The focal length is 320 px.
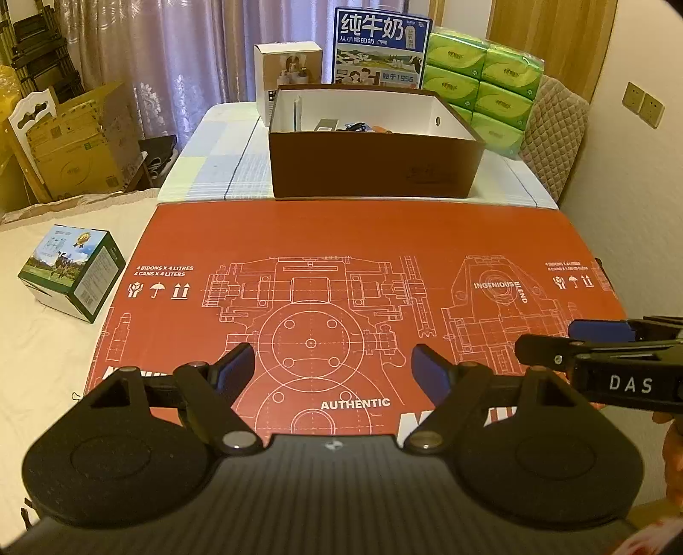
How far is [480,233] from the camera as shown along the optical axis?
0.474 meters

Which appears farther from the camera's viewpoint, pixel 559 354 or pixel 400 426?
pixel 400 426

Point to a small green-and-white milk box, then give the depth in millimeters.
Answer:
(71, 271), 557 millimeters

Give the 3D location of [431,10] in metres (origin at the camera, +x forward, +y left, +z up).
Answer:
(0.860, -0.369, 0.986)

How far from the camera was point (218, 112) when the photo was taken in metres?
0.723

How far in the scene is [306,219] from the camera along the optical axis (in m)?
0.472

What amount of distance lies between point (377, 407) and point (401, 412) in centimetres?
2.4

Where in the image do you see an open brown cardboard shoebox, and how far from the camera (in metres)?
[376,167], 0.467 metres

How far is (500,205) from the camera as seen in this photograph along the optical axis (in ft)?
1.730

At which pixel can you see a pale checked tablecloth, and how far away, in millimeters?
(222,171), 547 millimeters

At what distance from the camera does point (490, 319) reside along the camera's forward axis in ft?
1.205

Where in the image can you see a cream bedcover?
(51, 363)

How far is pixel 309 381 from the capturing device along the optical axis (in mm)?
310

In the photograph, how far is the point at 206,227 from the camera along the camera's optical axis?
0.452m

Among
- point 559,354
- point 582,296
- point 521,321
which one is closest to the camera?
point 559,354

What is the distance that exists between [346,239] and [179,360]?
27.1cm

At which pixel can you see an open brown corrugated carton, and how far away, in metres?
(81, 141), 0.822 metres

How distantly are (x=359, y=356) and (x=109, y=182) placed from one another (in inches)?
47.16

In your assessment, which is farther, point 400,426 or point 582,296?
point 582,296

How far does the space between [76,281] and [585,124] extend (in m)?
1.543

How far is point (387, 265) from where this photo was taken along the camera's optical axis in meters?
0.419

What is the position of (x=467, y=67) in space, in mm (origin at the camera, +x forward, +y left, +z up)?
(551, -293, 450)
